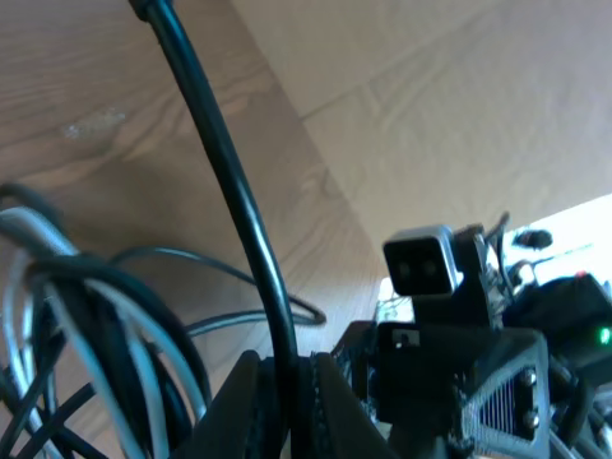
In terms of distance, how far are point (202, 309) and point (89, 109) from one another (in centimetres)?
23.1

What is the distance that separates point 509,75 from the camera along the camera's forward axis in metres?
0.74

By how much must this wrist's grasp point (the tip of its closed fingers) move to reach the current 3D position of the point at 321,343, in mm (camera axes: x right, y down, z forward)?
(27, 131, 505)

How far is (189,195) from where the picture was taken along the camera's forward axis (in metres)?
0.48

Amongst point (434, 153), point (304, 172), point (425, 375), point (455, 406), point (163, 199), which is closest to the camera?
point (455, 406)

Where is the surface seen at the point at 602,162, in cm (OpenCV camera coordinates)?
(54.2, -12.3, 77.0)

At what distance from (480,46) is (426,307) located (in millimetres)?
626

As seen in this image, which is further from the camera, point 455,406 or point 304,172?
point 304,172

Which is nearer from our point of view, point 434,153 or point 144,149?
point 144,149

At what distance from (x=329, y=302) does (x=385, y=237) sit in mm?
321

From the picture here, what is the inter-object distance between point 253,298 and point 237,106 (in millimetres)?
325

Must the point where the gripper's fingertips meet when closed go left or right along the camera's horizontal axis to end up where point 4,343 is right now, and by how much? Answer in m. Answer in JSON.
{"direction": "left", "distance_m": 0.196}

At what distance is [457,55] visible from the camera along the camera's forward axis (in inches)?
29.32

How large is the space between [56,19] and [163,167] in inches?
7.06

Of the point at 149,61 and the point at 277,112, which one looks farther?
the point at 277,112

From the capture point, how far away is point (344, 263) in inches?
30.60

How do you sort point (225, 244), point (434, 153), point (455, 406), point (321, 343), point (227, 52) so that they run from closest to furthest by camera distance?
point (455, 406) → point (225, 244) → point (321, 343) → point (227, 52) → point (434, 153)

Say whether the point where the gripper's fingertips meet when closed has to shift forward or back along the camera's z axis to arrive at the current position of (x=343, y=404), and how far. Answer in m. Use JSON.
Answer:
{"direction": "back", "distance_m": 0.028}

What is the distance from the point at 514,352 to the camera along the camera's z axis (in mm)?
205

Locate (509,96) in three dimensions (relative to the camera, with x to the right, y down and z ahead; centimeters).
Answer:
(36.5, -24.0, 75.3)

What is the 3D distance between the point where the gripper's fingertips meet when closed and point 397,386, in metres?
0.19

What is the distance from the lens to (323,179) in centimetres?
85.1

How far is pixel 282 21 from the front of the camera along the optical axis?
789mm

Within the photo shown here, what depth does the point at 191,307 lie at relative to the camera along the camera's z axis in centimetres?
41.8

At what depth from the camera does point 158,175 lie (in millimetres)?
448

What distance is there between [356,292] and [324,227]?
0.13 metres

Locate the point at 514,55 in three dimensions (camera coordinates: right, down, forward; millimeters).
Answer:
(359, -301, 722)
